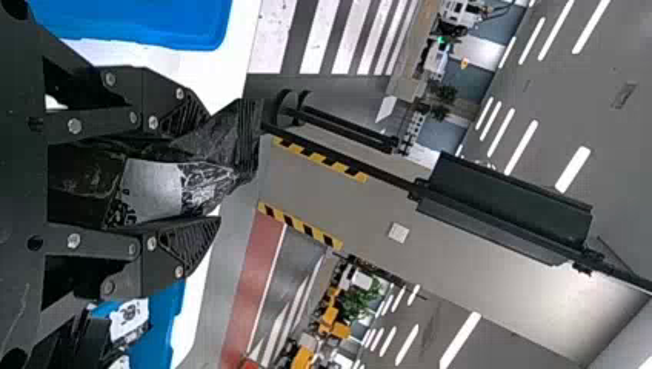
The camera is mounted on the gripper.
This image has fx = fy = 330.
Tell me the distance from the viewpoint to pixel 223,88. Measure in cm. 50.5 centimeters
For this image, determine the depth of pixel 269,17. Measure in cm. 183.6 centimeters
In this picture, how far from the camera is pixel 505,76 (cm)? 833.1 centimeters
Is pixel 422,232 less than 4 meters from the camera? Yes
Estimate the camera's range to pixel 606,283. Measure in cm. 200.7 centimeters
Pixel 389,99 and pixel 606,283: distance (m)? 5.280 meters
